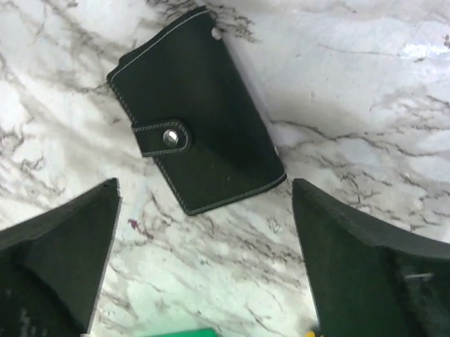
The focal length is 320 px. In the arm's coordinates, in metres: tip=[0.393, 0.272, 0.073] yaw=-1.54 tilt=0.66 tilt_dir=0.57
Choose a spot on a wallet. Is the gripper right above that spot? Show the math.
Wallet: pixel (181, 92)
Spot straight below the gripper: (232, 158)
Gap right in the picture ~ -0.029 m
Gap up in the picture ~ 0.037 m
Picture right, in the arm's axes = (cos(yaw), sin(yaw)) = (cos(-1.54), sin(-1.54)) = (0.031, -1.000)
Picture up, in the arm's axes = (-sin(yaw), cos(yaw)) = (1.000, 0.031)
Move = gap right * picture right + gap up * picture up = -0.029 * (0.031, -1.000) + 0.037 * (1.000, 0.031) = (0.036, 0.030) m
Target = tip + move = (0.393, 0.272) + (0.036, 0.030) = (0.429, 0.302) m
Distance to move = sqrt(0.036**2 + 0.030**2) = 0.047 m
Lined up (within 0.02 m)? 0.047 >= 0.02, so no
